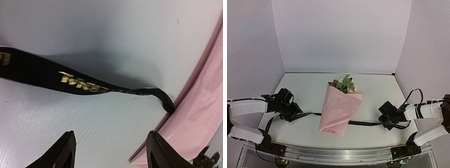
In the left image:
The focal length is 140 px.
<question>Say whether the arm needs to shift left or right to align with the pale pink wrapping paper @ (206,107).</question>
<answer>Should be right.</answer>
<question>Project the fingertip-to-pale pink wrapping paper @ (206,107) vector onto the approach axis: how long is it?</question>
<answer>Approx. 10.4 centimetres.</answer>
